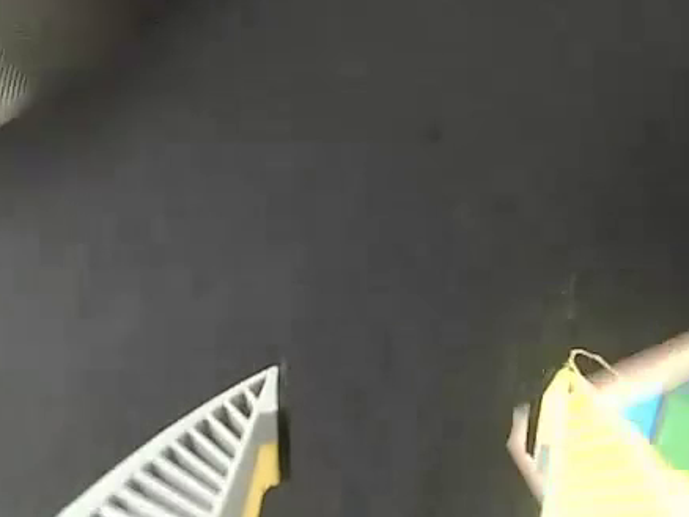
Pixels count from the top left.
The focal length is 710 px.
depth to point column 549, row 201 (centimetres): 31.9
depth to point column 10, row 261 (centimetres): 44.2
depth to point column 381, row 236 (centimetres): 34.6
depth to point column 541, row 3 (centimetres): 35.3
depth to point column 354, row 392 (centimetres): 32.4
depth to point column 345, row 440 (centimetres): 31.8
